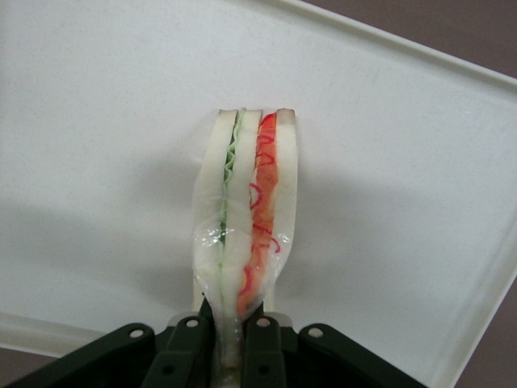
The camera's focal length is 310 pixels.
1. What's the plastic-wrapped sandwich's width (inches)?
1.7 inches.
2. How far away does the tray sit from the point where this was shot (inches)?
7.4 inches.
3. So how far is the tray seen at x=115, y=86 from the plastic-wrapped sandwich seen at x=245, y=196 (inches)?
4.4 inches.
